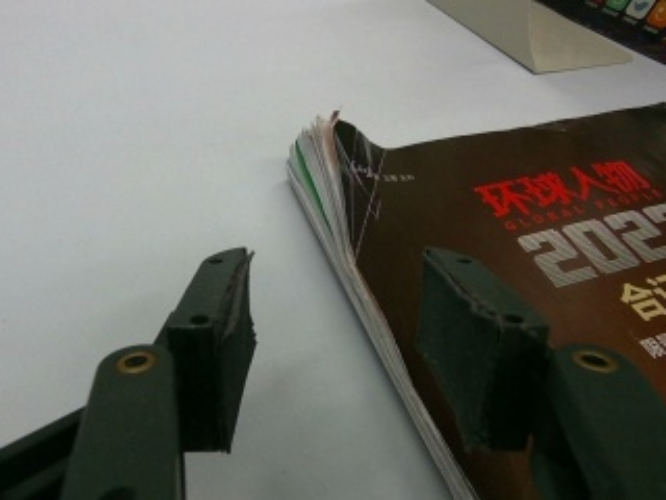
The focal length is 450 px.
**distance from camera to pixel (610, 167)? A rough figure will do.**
20cm.

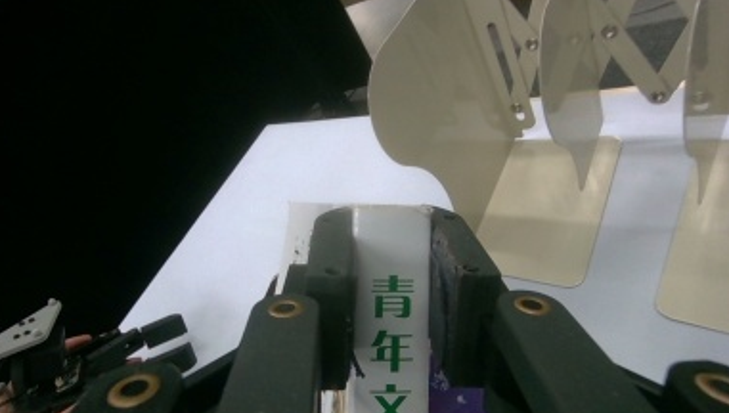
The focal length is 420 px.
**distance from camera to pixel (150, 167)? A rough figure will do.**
129cm.

